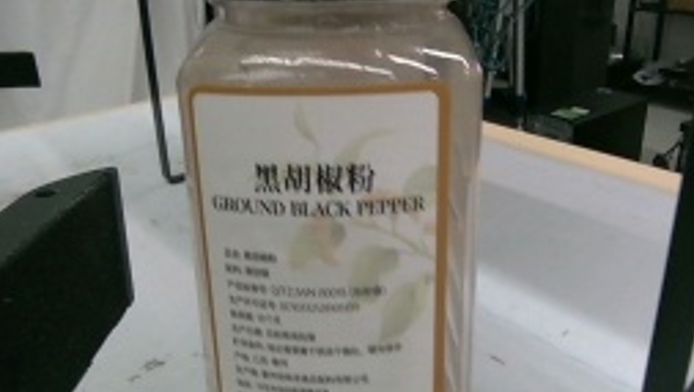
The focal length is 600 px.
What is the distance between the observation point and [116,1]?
1819 mm

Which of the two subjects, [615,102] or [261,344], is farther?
[615,102]

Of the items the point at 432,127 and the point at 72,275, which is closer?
the point at 72,275

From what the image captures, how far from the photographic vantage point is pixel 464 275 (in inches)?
5.80

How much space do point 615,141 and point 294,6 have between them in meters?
1.73

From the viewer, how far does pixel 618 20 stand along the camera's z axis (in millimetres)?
3011

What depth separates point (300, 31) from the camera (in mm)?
124

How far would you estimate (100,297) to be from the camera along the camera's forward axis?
89mm

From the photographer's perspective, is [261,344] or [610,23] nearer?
[261,344]

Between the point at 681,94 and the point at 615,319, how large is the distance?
2858mm

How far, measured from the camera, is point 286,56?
0.12 m

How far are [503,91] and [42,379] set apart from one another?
102.09 inches

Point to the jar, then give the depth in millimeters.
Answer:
(330, 206), 130 millimeters

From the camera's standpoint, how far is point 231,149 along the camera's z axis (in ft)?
0.42

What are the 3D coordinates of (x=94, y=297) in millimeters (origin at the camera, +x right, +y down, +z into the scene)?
(-36, 14, 87)

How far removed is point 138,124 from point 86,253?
0.54m

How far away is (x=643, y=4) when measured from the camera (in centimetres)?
284.6

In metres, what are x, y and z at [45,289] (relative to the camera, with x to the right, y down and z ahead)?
(-0.037, 0.011, 0.075)
